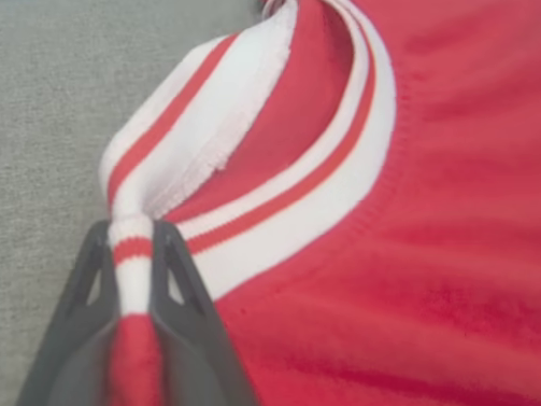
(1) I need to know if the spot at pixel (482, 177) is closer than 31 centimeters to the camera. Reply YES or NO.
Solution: YES
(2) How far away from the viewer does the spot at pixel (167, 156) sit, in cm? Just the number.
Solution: 12.4
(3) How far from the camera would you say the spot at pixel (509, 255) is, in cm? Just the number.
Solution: 13.1
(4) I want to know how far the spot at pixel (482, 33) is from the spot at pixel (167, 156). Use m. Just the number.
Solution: 0.120
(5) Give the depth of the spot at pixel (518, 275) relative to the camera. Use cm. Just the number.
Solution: 13.1
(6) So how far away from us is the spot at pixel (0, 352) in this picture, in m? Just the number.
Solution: 0.110
